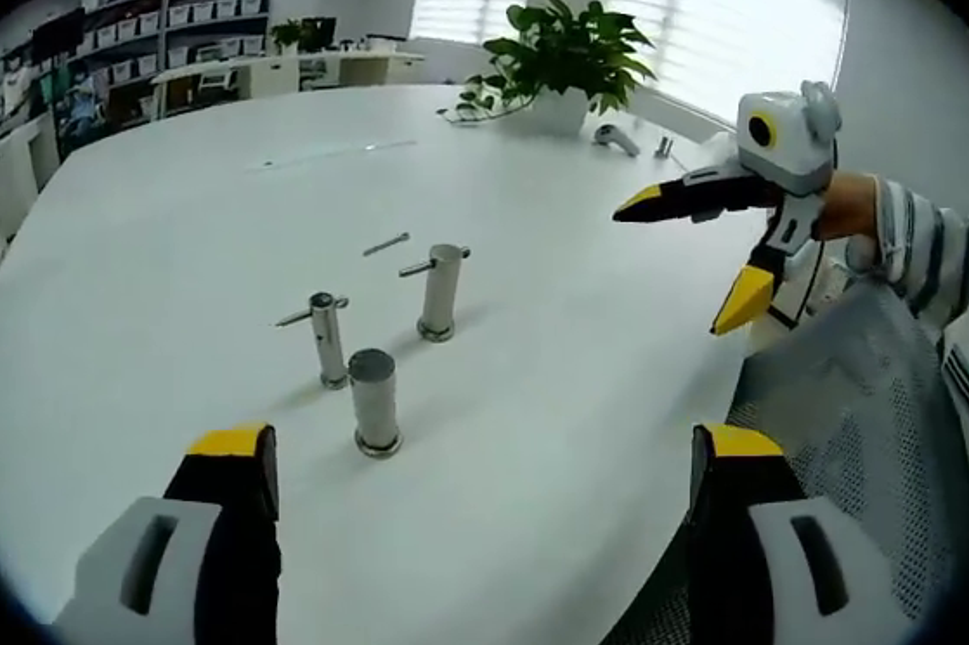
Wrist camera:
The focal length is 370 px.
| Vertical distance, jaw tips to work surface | 7cm. |
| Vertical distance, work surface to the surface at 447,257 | 6cm. |
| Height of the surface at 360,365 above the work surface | 6cm. |
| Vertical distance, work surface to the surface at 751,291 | 11cm. |
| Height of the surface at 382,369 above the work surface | 6cm. |
